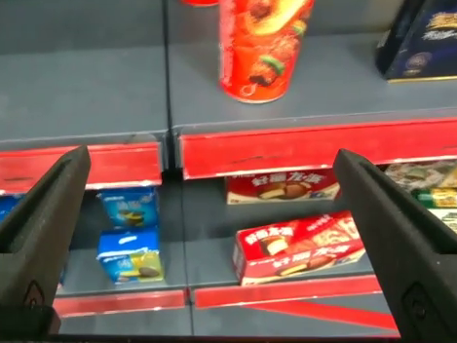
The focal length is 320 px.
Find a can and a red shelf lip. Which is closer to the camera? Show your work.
Can: pixel (263, 17), depth ≈ 23.2 cm
Red shelf lip: pixel (254, 151), depth ≈ 27.9 cm
Depths: 23.2 < 27.9
Closer to the camera: can
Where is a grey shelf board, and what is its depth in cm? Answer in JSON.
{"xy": [29, 73], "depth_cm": 33.8}
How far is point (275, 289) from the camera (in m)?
0.581
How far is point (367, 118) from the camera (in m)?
0.277
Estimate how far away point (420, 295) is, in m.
0.077
